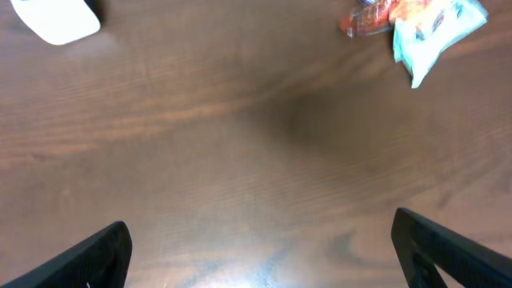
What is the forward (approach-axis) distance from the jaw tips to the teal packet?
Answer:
10.2 in.
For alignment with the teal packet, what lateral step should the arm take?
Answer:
7.8 in right.
